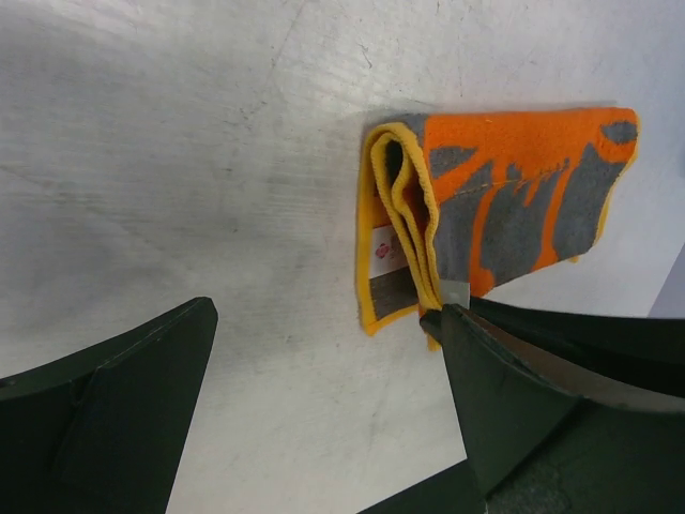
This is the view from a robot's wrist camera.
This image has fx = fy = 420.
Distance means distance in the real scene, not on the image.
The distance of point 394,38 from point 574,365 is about 16.2 centimetres.
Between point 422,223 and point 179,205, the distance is 11.2 centimetres.
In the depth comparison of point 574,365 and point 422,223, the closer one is point 574,365.
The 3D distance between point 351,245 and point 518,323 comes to 9.1 centimetres.
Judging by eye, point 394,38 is 19.0 centimetres from the camera.
